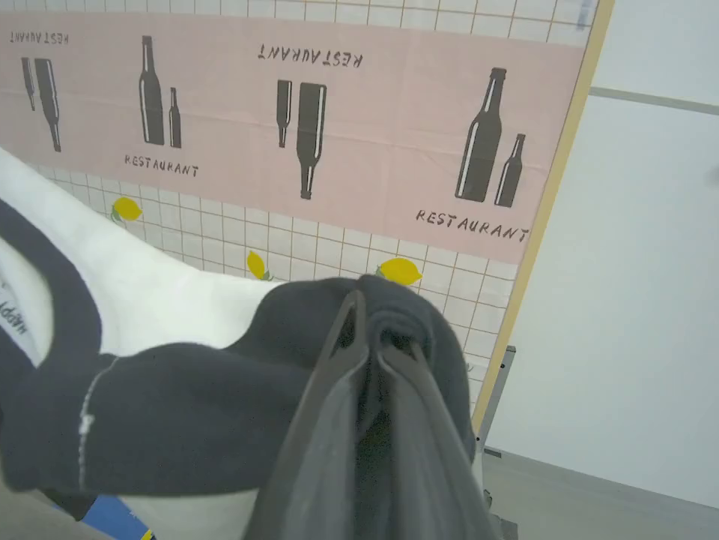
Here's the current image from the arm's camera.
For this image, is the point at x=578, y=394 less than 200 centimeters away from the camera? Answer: yes
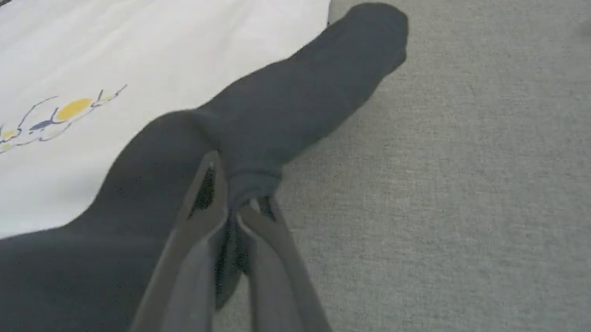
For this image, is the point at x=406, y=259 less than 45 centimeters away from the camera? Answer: yes
